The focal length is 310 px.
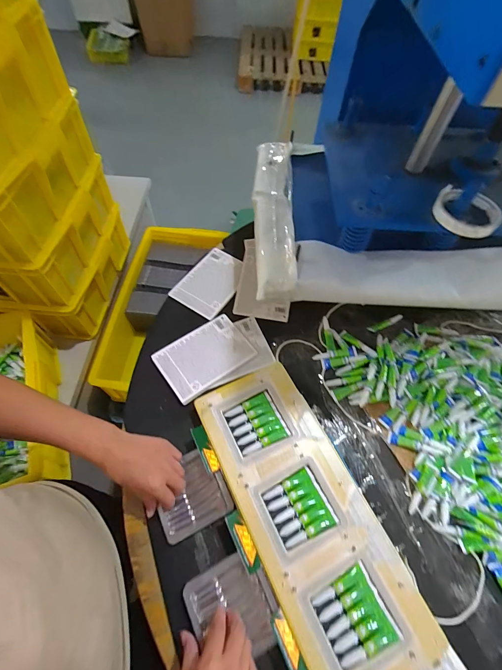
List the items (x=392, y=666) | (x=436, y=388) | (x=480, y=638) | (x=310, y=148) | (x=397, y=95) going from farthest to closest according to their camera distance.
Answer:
(x=397, y=95) > (x=310, y=148) > (x=436, y=388) > (x=480, y=638) > (x=392, y=666)

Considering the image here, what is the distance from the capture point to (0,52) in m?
0.45

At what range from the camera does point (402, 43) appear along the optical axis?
0.65 metres

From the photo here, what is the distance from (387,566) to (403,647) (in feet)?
0.26

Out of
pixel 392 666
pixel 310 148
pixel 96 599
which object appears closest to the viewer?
pixel 96 599

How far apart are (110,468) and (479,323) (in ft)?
2.41

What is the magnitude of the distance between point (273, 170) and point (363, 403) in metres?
0.49

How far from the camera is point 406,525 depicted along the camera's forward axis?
0.47m

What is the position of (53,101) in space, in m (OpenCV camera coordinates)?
(-0.366, -0.432, 0.580)

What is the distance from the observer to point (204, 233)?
102.4 cm

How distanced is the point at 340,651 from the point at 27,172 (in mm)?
845

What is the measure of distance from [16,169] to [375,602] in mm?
836

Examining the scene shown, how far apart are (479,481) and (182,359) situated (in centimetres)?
52.9

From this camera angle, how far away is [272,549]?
42.6cm

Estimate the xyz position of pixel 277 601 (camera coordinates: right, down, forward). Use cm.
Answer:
(3.4, 34.1, 39.8)

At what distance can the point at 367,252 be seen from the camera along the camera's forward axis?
523 mm

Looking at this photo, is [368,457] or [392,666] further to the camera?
[368,457]

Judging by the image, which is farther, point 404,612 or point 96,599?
point 404,612

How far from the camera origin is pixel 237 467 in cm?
47.3

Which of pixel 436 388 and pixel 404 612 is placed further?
pixel 436 388

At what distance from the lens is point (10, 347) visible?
0.74 meters

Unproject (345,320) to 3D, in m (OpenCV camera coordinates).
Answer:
(0.196, -0.030, 0.653)

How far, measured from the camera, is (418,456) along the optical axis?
0.51 metres
